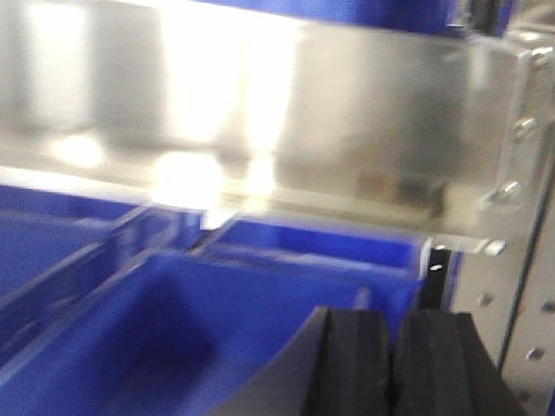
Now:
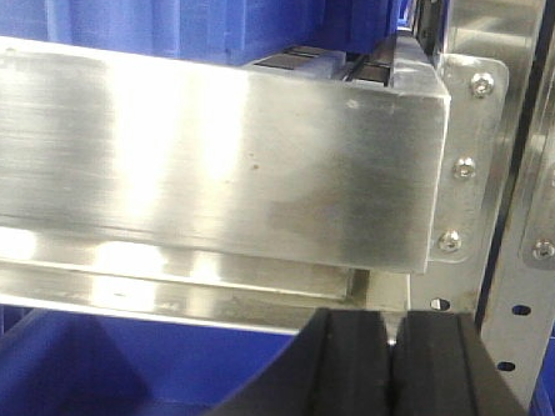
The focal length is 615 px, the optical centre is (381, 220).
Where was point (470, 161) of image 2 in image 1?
[527, 123]
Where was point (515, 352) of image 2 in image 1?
out of view
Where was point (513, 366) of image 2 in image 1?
[554, 309]
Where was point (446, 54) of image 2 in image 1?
[511, 31]
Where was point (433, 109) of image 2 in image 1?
[513, 63]
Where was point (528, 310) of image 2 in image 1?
out of view
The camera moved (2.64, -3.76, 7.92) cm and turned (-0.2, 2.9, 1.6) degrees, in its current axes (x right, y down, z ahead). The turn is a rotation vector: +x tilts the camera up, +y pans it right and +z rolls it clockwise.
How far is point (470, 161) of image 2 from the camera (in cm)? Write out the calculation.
In image 1: (527, 123)
Lens distortion: small
With the camera's turn undone = (527, 123) rotated by (0.2, -2.9, -1.6) degrees = (492, 118)
Disparity in y = 118 - 161 = -43 px
Pixels from centre = 118 - 220 = -102 px
Depth = (focal length * move down - pixels from centre * move ahead) / disparity = (615 * (-3.76) - (-102) * 7.92) / (-43) = (-2312.4 - (-807.84)) / (-43) = -1504.56 / (-43) = 35.0 cm
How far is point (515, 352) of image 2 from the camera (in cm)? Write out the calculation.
In image 1: out of view, so can't triangulate
Estimated depth ≈ 42.1 cm
